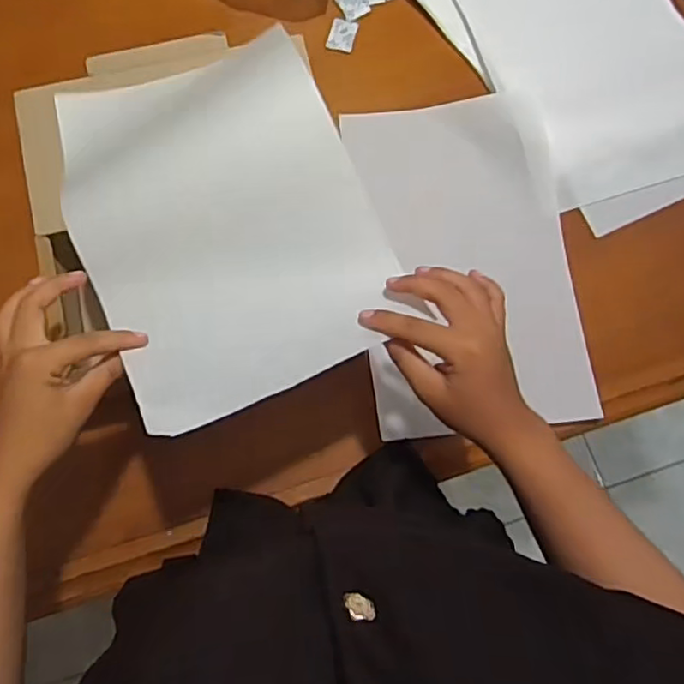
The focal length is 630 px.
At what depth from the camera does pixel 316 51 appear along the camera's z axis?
0.663 metres

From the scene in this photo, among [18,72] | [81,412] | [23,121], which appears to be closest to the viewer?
[81,412]

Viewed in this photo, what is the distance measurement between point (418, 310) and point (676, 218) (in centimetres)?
35.5

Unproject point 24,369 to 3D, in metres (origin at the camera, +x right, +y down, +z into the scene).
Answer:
(-0.201, 0.016, 0.390)

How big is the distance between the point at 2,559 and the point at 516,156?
0.562m

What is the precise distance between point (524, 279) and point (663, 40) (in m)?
0.312

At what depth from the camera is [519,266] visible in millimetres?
652

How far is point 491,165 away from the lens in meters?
0.637

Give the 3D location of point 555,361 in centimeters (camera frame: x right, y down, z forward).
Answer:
(21.0, 1.6, 63.4)

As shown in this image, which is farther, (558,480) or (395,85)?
(395,85)

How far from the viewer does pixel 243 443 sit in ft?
2.091

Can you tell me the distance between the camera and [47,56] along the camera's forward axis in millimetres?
639

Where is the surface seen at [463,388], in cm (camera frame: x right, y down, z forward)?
(8.0, 2.9, 42.5)

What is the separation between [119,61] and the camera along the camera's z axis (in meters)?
0.530

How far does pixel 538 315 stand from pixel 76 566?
1.619 ft

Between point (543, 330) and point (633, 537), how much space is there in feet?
0.833

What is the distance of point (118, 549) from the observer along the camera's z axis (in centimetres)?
57.3

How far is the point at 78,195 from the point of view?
461 mm

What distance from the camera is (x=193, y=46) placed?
532mm

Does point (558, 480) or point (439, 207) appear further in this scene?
point (439, 207)

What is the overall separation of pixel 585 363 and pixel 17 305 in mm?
500

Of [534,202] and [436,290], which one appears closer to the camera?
[436,290]

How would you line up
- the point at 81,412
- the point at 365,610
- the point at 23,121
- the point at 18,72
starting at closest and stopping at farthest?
1. the point at 365,610
2. the point at 81,412
3. the point at 23,121
4. the point at 18,72
